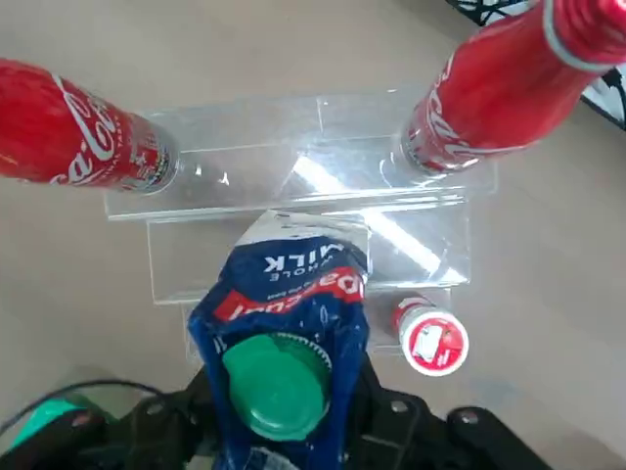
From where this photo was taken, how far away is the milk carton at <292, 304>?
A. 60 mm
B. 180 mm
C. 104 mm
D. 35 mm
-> C. 104 mm
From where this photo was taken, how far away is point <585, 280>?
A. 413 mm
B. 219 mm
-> A. 413 mm
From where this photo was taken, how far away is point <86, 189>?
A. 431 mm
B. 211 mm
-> A. 431 mm
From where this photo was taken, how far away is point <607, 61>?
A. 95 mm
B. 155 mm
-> A. 95 mm
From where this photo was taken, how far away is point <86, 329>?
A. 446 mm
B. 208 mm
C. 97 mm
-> A. 446 mm
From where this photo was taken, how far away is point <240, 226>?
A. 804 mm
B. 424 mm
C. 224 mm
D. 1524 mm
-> B. 424 mm
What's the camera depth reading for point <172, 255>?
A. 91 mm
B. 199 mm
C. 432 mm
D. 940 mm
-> C. 432 mm
